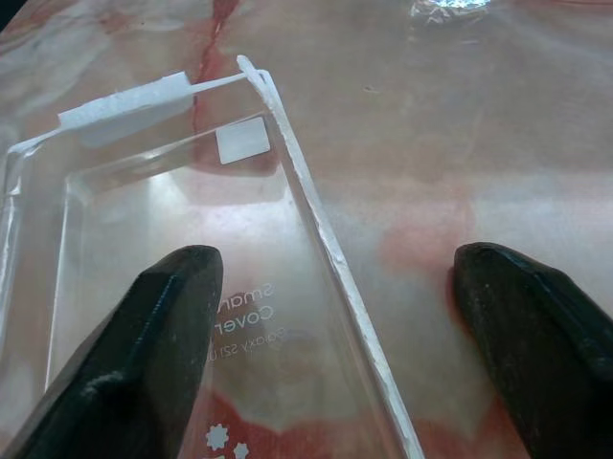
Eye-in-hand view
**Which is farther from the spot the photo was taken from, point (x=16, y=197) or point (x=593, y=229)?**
Point (x=16, y=197).

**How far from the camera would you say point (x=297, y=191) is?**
Around 12.7 centimeters.

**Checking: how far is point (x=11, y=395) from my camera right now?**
Around 10.3 centimeters.

